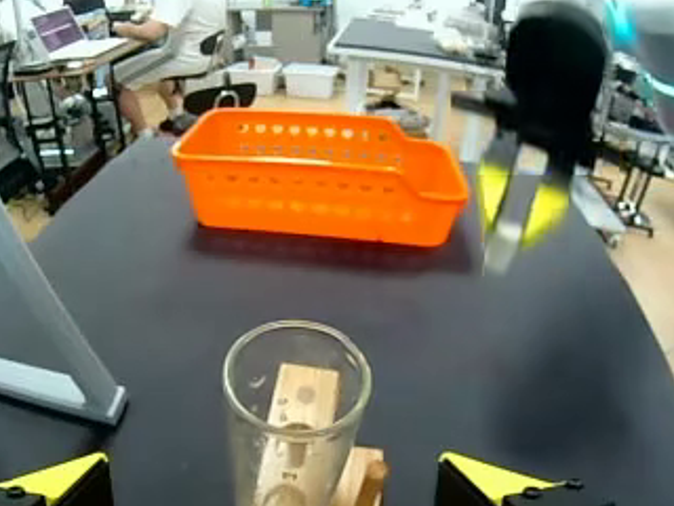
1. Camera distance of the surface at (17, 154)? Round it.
Roughly 122 cm
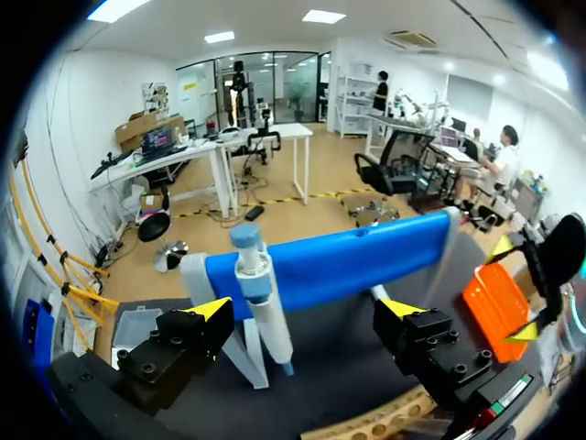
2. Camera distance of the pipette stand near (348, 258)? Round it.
Roughly 16 cm
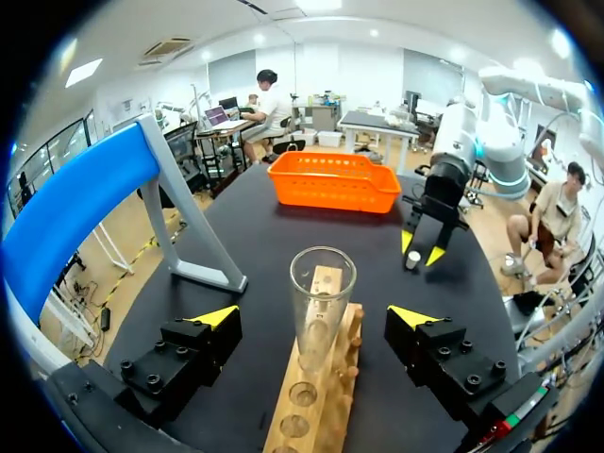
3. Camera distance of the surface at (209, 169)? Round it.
Roughly 208 cm
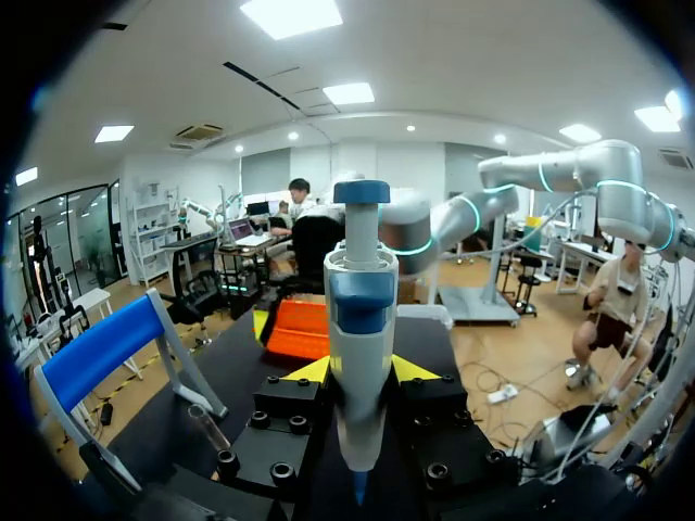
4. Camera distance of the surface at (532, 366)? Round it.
Roughly 134 cm
